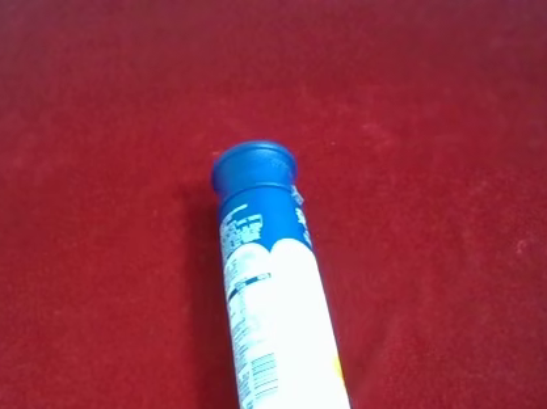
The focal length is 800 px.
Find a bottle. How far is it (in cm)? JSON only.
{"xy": [276, 316], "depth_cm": 37.3}
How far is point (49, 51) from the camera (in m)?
0.55
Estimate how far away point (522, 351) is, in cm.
41.4
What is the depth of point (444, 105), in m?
0.52
